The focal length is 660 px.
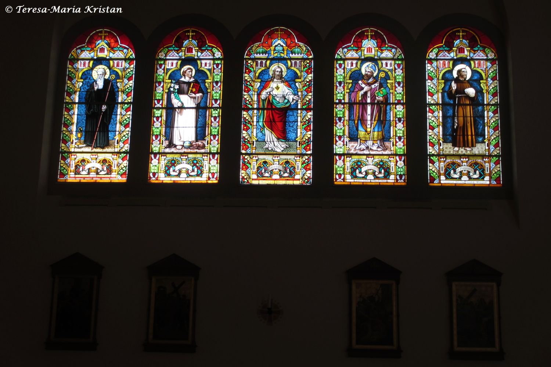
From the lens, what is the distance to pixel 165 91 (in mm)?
9984

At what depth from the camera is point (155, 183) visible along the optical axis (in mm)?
9594

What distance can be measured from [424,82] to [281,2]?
8.21ft

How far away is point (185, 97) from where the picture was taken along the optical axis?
994cm

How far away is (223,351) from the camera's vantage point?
884 cm

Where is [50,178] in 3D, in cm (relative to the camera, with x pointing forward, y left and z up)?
(966, 332, 8)

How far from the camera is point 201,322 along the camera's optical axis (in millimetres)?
8930

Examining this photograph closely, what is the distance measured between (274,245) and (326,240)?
2.40ft

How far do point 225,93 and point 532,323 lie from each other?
5.37 metres

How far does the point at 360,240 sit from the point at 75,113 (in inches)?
184

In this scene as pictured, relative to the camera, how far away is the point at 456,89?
385 inches

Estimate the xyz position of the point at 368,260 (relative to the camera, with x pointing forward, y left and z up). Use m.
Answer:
(8.99, -1.28, -1.05)

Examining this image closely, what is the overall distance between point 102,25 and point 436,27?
5.13m

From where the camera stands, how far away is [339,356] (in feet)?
28.8

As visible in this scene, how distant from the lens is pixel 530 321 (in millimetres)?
8719

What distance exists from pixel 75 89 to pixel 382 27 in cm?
478

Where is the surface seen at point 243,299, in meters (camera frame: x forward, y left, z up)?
(8.99, 0.44, -1.59)

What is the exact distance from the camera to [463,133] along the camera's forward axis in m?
9.64
